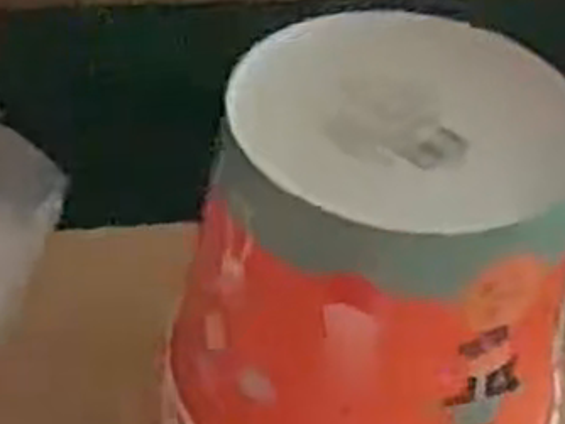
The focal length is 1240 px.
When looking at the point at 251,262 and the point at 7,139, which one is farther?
the point at 7,139

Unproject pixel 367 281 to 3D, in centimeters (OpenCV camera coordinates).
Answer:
(2.8, 2.3, 41.6)

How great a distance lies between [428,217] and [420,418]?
81mm

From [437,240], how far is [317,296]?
44 mm

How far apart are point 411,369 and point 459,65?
0.382 ft

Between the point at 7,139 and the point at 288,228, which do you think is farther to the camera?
the point at 7,139

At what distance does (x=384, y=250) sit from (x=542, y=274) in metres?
0.062

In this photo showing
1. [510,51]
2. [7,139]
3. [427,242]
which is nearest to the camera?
[427,242]

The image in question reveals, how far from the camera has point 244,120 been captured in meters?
0.433

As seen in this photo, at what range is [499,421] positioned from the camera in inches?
18.62

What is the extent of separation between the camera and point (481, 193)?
43.1 cm

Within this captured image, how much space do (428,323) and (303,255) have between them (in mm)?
48

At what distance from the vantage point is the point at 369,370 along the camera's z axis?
1.432 ft

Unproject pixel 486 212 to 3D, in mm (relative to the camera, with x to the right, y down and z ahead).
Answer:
(67, 0, 421)

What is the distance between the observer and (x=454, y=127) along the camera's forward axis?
455 millimetres

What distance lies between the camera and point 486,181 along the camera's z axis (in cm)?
43.6

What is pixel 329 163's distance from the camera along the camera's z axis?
1.418ft

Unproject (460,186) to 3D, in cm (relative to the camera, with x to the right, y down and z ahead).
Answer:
(6.0, -0.9, 43.2)

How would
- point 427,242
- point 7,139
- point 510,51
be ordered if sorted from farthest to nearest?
1. point 7,139
2. point 510,51
3. point 427,242

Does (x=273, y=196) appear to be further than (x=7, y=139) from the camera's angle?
No

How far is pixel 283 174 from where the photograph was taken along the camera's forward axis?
417 millimetres

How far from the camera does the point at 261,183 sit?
1.384 feet

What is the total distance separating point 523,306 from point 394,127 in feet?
0.252
